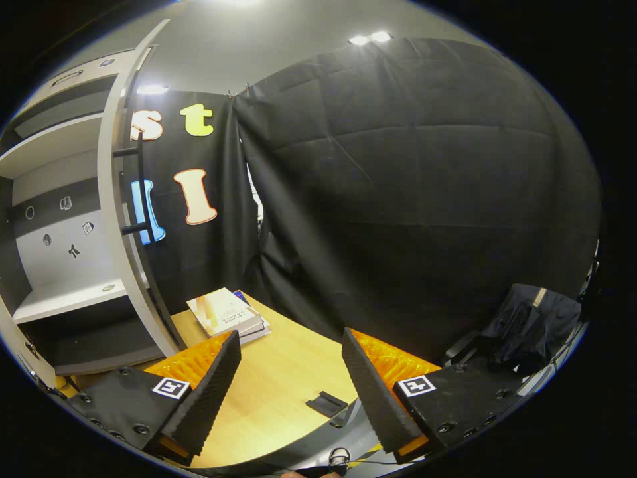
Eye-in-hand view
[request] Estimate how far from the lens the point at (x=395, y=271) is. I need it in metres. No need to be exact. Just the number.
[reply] 0.69
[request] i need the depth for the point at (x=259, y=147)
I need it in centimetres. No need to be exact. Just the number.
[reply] 93
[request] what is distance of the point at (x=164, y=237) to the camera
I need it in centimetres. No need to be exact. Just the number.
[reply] 73
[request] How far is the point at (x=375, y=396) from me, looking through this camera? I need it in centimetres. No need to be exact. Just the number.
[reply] 7
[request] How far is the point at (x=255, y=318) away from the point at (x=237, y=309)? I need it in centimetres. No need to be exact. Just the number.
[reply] 8
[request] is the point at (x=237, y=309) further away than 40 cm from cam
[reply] yes
